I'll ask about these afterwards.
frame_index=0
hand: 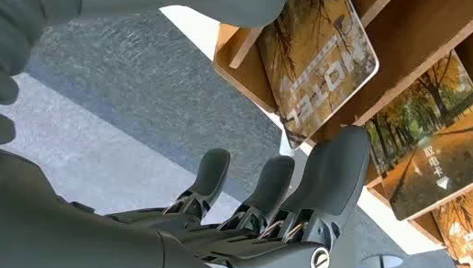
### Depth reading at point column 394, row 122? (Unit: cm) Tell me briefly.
Approximately 17.1 cm.

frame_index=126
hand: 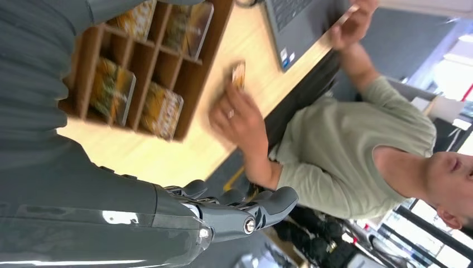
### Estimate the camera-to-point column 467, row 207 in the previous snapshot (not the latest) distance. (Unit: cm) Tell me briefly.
It's about 16.8 cm away.

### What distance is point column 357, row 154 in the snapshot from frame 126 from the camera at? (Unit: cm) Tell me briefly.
About 59.4 cm.

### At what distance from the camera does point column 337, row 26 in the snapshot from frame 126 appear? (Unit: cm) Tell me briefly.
Depth: 58.8 cm.

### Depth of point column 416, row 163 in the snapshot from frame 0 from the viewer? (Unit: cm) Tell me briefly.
I'd say 15.8 cm.

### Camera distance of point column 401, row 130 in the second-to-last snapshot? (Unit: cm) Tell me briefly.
16.6 cm from the camera.

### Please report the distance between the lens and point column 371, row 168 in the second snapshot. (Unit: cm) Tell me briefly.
The depth is 58.0 cm.

